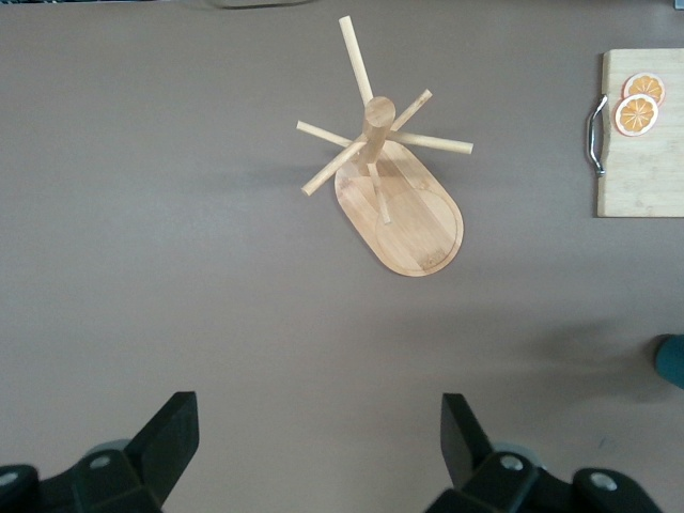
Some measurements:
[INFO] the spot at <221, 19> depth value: 59.9 cm
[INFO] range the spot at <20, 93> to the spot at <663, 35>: 94.0 cm
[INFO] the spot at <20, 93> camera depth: 60.3 cm
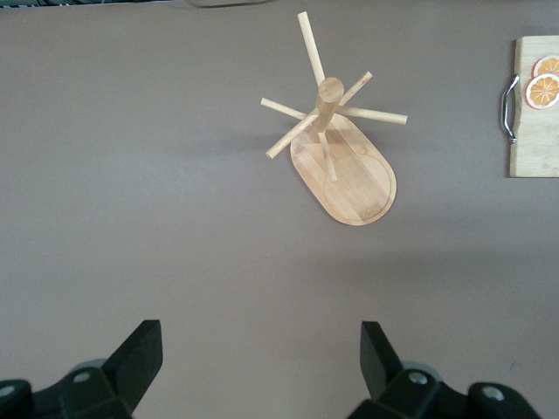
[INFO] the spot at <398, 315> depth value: 62.7 cm
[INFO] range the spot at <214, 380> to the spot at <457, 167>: 60.3 cm
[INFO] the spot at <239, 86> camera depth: 61.0 cm
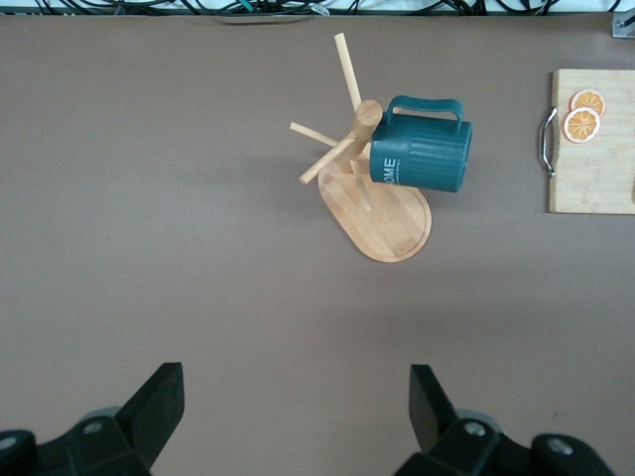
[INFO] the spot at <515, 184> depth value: 65.1 cm
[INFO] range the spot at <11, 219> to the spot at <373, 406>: 68.0 cm
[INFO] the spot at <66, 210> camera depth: 63.3 cm
